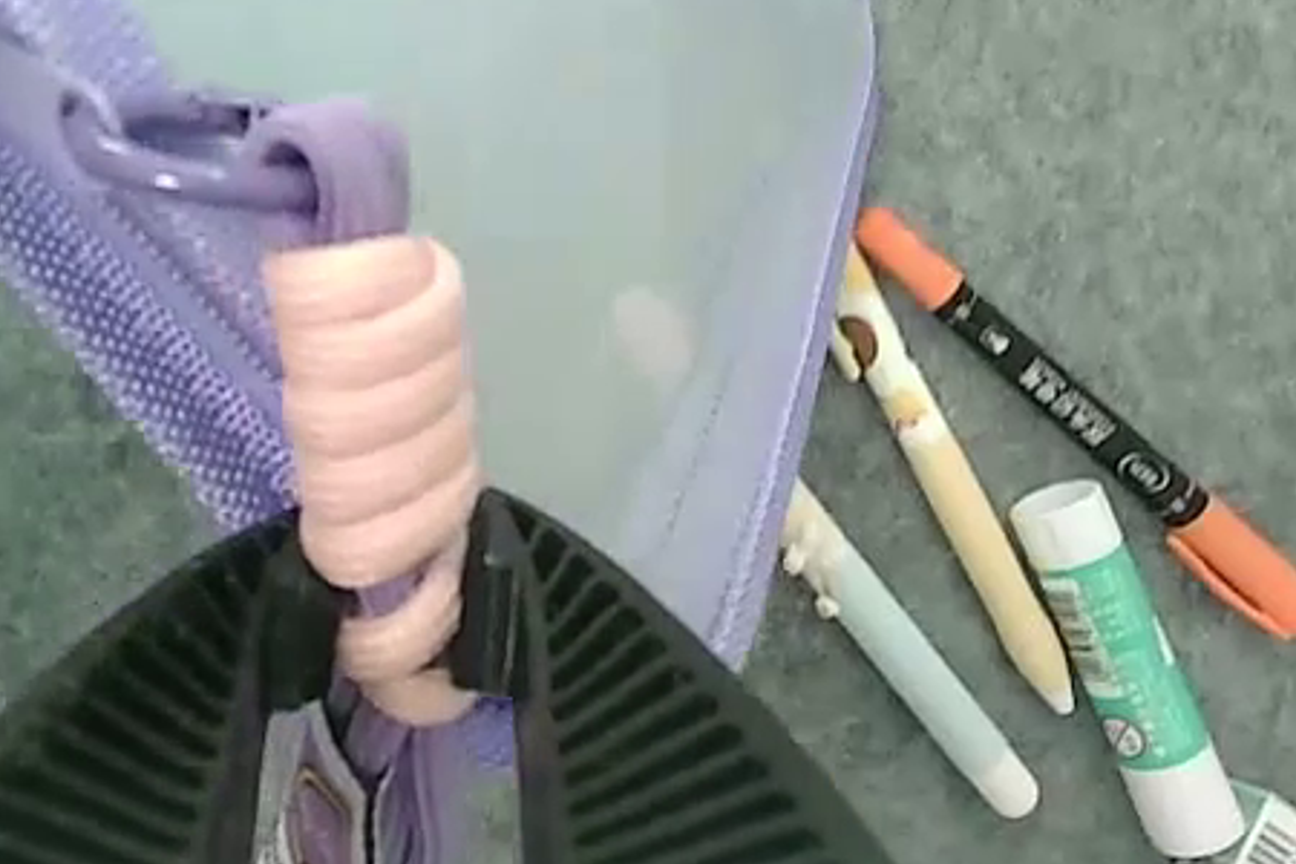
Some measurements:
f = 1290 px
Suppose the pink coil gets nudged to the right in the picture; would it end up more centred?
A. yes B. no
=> A
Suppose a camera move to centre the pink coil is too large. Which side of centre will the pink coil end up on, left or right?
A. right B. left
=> A
